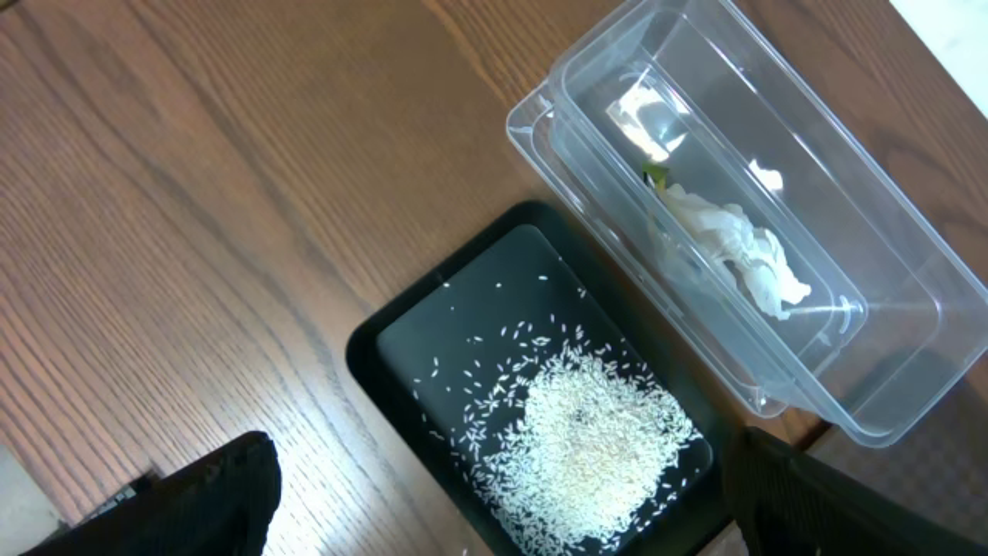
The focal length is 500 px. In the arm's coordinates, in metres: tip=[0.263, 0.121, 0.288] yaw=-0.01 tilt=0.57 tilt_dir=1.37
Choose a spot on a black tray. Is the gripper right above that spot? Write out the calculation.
Black tray: at (522, 277)
Spot straight below the gripper: (449, 362)
Error right in the picture ≈ 0.057 m
Error up in the picture ≈ 0.068 m
Picture right, in the arm's axes = (cos(yaw), sin(yaw)) = (cos(-0.01), sin(-0.01)) = (1.000, -0.010)
Picture up, in the arm's axes = (-sin(yaw), cos(yaw)) = (0.010, 1.000)
Move = error right × picture right + error up × picture up = 0.057 × (1.000, -0.010) + 0.068 × (0.010, 1.000) = (0.058, 0.067) m
New position = tip + move = (0.263, 0.121) + (0.058, 0.067) = (0.321, 0.188) m
Distance to move = √(0.058² + 0.067²) = 0.089 m
Lined up (within 0.02 m)? 0.089 ≥ 0.02, so no
